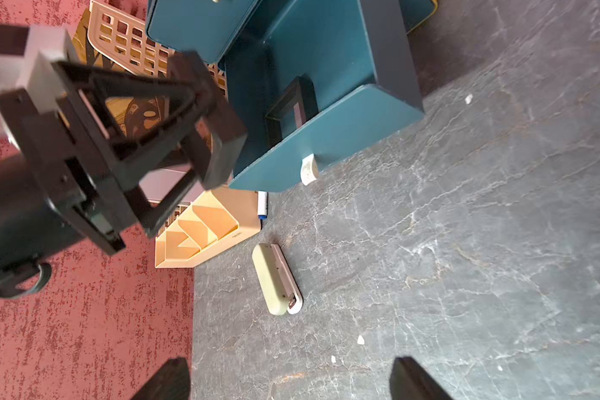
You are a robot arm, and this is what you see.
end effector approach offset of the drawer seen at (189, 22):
26.5 centimetres
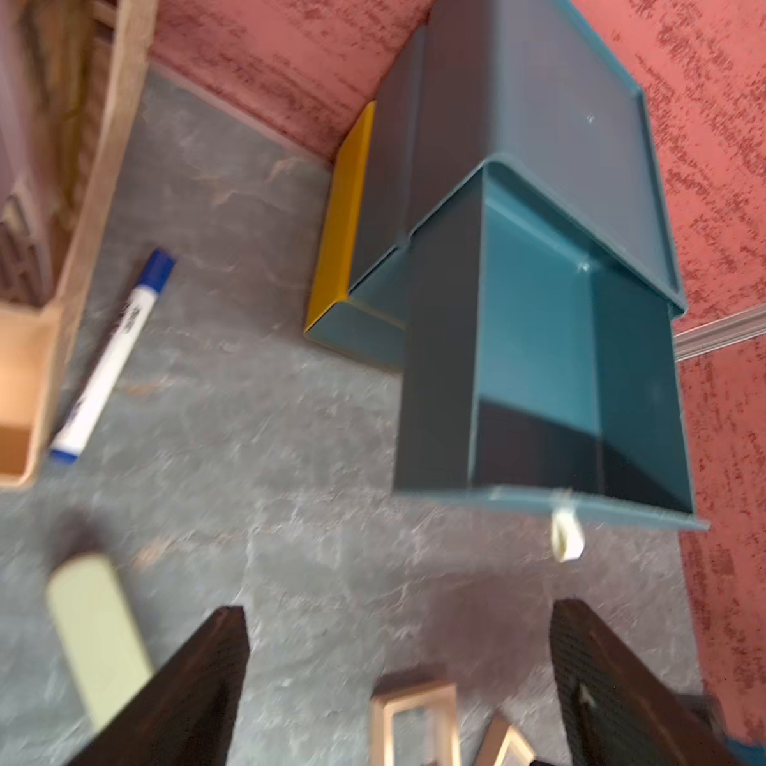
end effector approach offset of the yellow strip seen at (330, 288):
26.6 centimetres
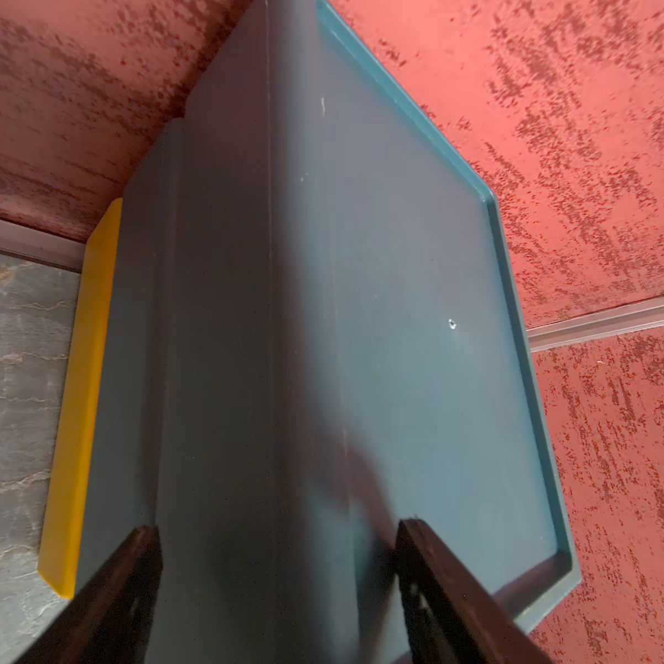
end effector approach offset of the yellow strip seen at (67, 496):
7.4 centimetres
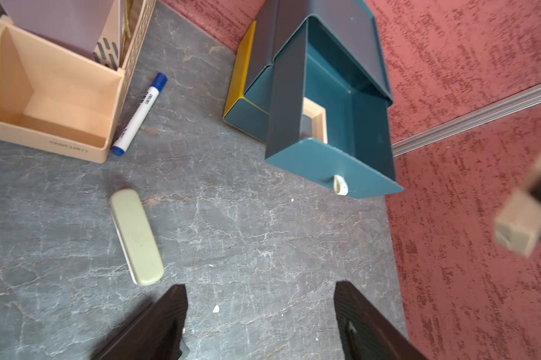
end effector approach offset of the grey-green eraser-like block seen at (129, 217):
12.2 centimetres
